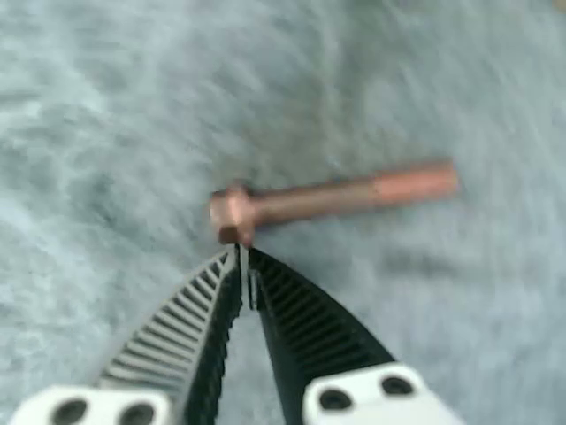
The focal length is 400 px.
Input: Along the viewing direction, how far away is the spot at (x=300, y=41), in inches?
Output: 4.9 inches
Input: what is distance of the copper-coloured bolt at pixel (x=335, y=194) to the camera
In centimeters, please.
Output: 13.3 centimeters
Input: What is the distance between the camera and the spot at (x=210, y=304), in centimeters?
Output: 10.2 centimeters
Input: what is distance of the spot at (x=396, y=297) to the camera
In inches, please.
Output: 5.8 inches
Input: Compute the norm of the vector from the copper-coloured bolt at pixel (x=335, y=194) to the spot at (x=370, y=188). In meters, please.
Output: 0.012 meters
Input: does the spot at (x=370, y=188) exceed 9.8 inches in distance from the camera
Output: No
